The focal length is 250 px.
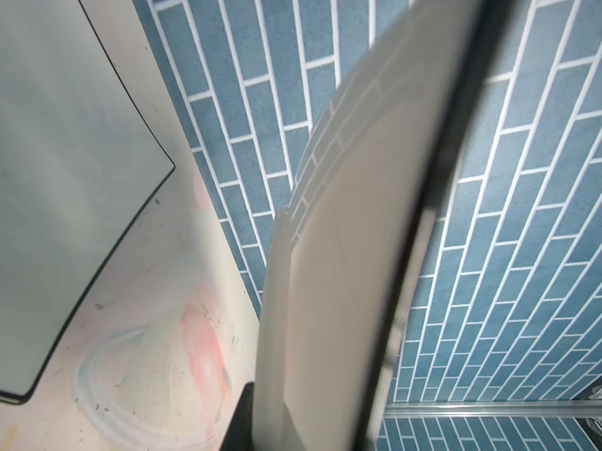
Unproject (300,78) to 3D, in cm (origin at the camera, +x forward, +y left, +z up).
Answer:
(34.5, 0.4, 17.5)

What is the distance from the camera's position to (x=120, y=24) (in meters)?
0.25

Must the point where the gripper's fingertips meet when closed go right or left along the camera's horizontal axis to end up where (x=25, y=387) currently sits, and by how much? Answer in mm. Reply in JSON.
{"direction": "left", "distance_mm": 140}

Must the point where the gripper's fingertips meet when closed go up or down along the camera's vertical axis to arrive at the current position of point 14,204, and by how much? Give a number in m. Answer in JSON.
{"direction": "up", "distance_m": 0.070}

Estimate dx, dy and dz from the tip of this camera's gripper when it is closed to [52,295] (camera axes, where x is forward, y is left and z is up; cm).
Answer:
(5.0, 14.4, 1.8)

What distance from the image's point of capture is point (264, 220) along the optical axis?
0.46m

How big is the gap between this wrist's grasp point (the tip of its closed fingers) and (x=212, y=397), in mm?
290

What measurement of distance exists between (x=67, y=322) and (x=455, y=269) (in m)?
0.58

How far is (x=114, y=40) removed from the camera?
23.6 centimetres

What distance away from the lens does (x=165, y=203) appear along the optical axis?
0.27m

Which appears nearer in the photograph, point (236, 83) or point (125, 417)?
point (125, 417)

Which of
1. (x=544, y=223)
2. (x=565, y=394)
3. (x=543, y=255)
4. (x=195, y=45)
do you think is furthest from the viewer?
(x=565, y=394)

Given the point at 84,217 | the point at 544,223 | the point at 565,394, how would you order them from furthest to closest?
1. the point at 565,394
2. the point at 544,223
3. the point at 84,217

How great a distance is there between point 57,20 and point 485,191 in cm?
53.7

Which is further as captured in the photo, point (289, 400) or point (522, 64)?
point (522, 64)

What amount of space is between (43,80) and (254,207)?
0.30 meters

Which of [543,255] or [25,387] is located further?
[543,255]

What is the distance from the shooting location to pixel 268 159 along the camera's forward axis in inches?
15.68

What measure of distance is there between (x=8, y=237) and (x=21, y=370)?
0.07 meters

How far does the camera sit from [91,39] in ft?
0.68

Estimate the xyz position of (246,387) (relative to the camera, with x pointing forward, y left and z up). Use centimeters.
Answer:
(8.6, 2.0, -5.5)

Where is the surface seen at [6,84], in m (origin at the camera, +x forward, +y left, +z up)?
(0.137, 0.174, 0.079)

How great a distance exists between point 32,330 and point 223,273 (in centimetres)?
28.2

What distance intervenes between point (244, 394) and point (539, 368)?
0.95m

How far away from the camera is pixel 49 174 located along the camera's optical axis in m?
0.15

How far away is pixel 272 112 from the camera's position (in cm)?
36.4

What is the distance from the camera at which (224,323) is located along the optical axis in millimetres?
380
